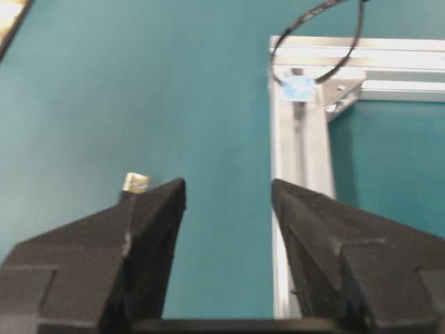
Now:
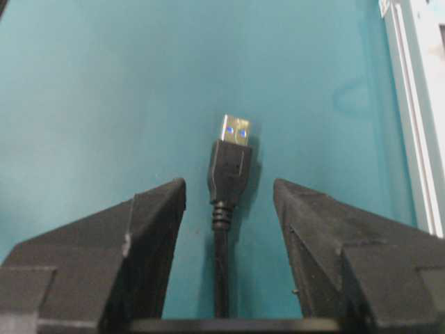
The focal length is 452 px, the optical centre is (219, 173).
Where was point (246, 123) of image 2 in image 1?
[145, 178]
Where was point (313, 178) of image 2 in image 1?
[196, 220]
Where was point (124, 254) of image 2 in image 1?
on the gripper
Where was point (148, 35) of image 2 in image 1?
[86, 114]
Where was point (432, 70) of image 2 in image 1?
[282, 136]
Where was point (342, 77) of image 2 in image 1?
[230, 143]
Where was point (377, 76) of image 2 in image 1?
[258, 142]
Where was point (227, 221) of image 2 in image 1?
hidden
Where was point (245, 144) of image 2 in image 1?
[143, 194]
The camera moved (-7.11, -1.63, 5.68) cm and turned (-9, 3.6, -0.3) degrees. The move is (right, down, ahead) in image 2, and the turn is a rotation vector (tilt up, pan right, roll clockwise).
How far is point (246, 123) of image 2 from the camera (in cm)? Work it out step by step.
Match in image 1: (145, 178)
Lens distortion: small
Without the rotation = (145, 178) rotated by (9, -3.6, 0.3) degrees = (115, 106)
Disparity in x = 115 − 246 = -131 px
Pixels from centre = 115 − 219 = -104 px
Depth = (focal length × move right − pixels from centre × move ahead) ÷ disparity = (452 × (-7.11) − (-104) × 5.68) ÷ (-131) = (-3213.72 − (-590.72)) ÷ (-131) = -2623 ÷ (-131) = 20.0 cm
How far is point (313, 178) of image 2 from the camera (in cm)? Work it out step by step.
Match in image 1: (196, 220)
Lens distortion: small
Without the rotation = (196, 220) rotated by (9, -3.6, 0.3) degrees = (167, 149)
Disparity in x = 167 − 313 = -146 px
Pixels from centre = 167 − 219 = -52 px
Depth = (focal length × move right − pixels from centre × move ahead) ÷ disparity = (452 × (-7.11) − (-52) × 5.68) ÷ (-146) = (-3213.72 − (-295.36)) ÷ (-146) = -2918.36 ÷ (-146) = 20.0 cm
